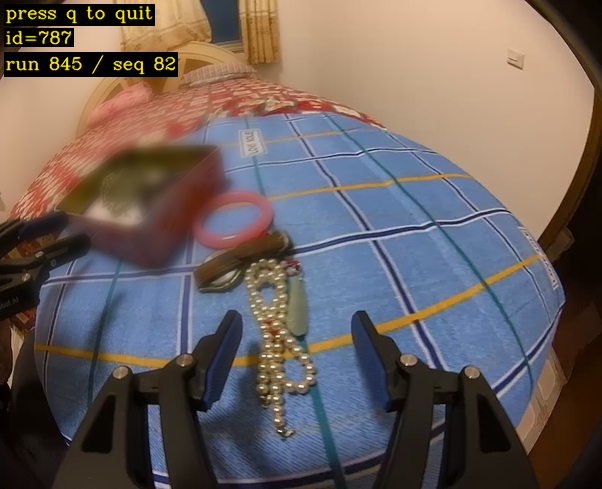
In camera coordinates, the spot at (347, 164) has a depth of 27.3 cm.
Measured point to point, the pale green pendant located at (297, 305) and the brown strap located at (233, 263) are 5.4 cm apart.
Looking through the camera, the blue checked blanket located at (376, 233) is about 19.1 cm away.
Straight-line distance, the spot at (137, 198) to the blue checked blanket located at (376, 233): 28.2 cm.
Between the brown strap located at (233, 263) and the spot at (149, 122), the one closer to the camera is the brown strap located at (233, 263).
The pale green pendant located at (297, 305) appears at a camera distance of 14.8 cm.
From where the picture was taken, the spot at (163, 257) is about 17.7 cm away.
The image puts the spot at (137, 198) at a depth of 24.0 cm.
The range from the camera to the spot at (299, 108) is 48.2 cm.
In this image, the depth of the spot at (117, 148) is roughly 42.6 cm.
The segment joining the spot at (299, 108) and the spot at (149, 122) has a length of 55.0 cm.
